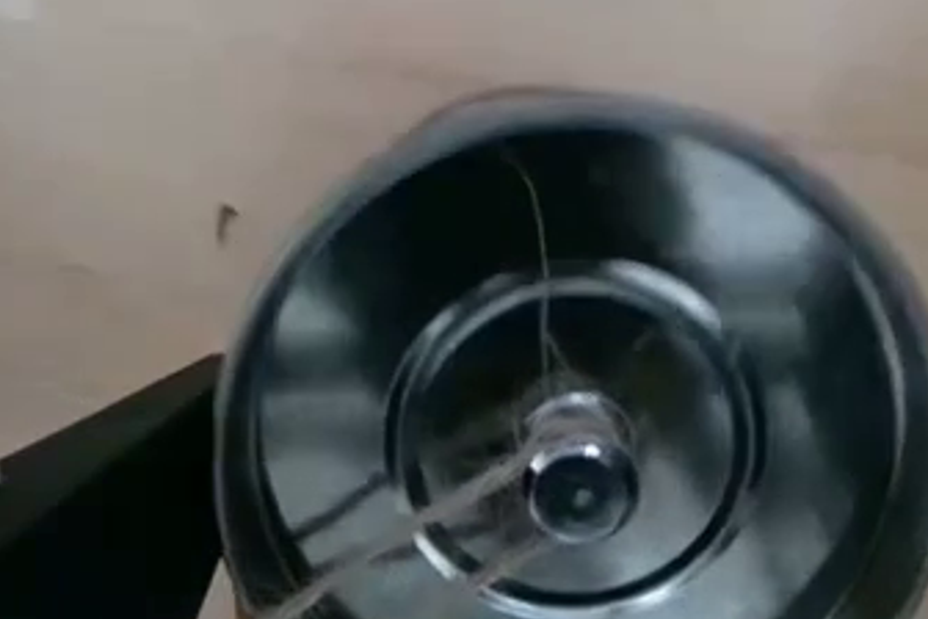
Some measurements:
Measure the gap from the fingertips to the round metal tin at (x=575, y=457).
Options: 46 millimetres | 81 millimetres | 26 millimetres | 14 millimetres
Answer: 26 millimetres
